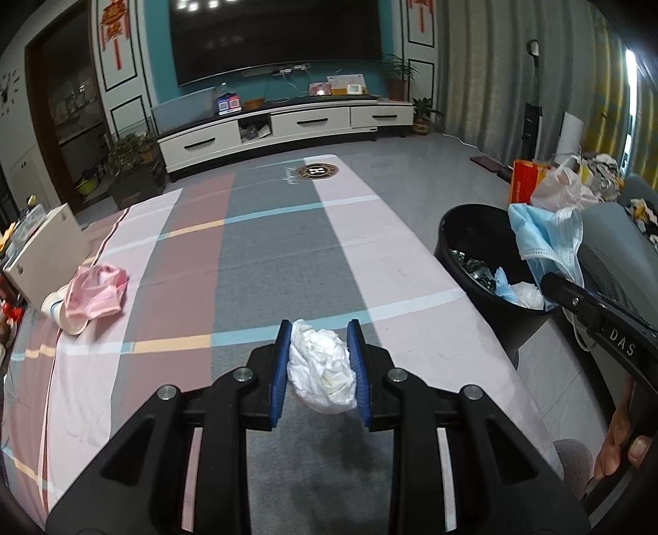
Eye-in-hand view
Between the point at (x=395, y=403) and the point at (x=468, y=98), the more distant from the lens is the point at (x=468, y=98).
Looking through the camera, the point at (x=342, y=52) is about 152.8 cm away.
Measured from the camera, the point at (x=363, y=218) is 35.4 cm away.
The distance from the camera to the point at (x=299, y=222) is 35.5 cm.
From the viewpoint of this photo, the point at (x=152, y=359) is 20.6 cm away.
